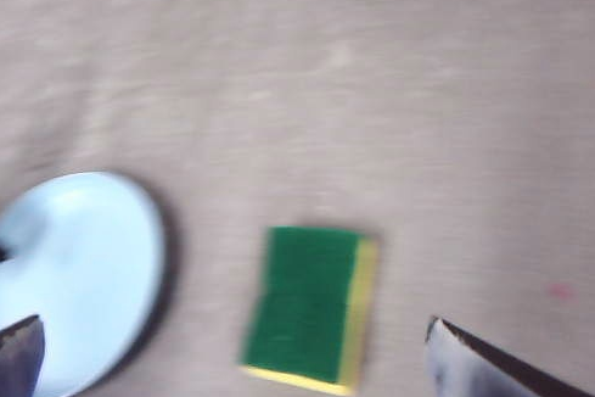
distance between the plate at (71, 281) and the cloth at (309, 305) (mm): 225
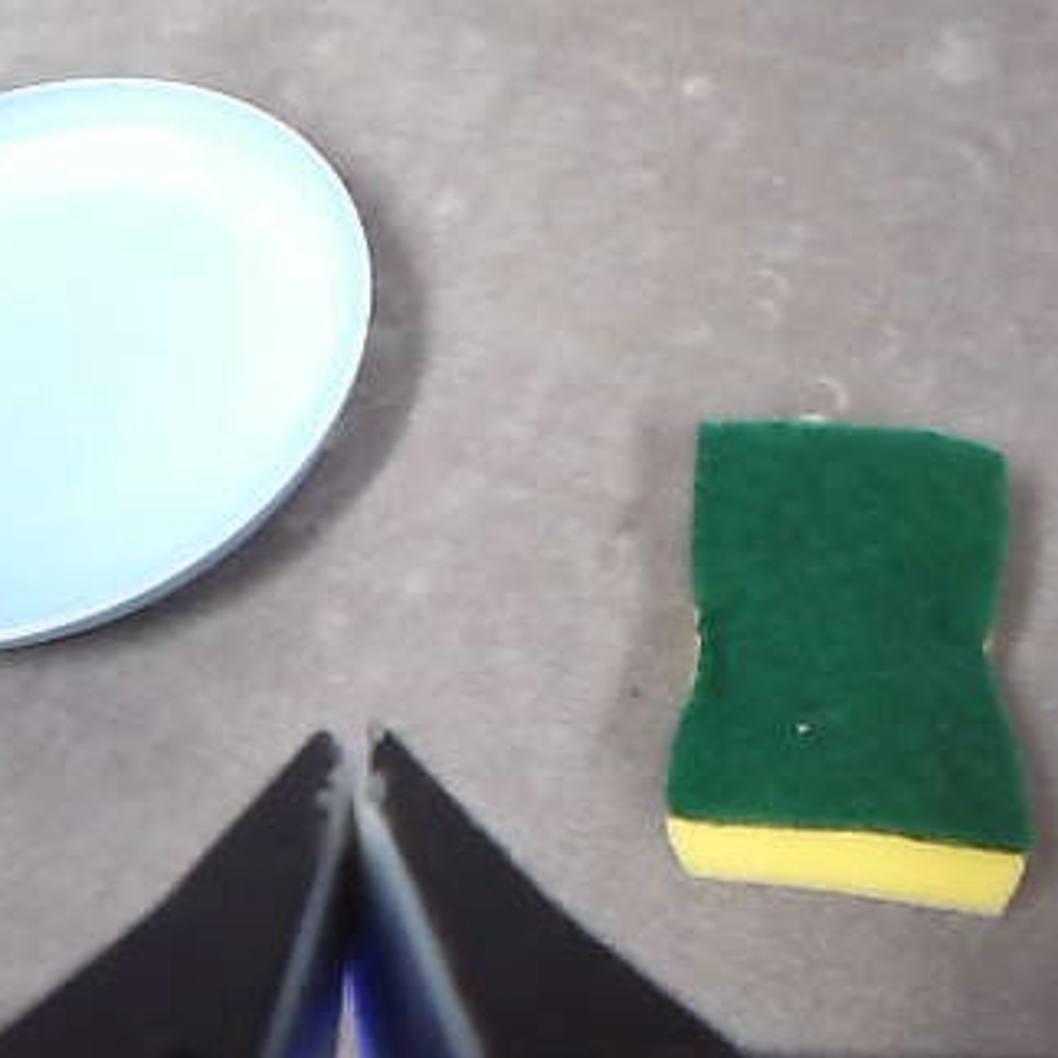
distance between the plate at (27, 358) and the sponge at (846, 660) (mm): 244
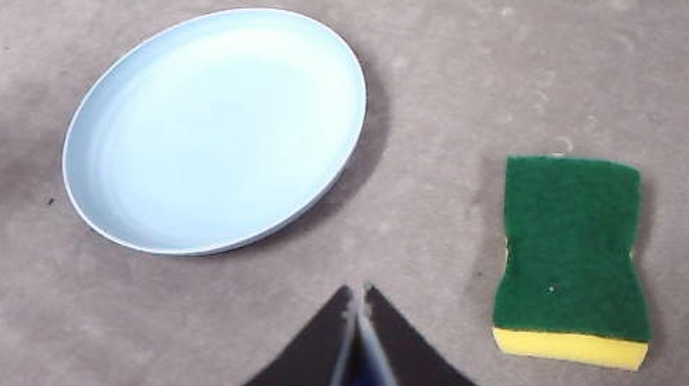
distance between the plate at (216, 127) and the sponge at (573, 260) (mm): 247
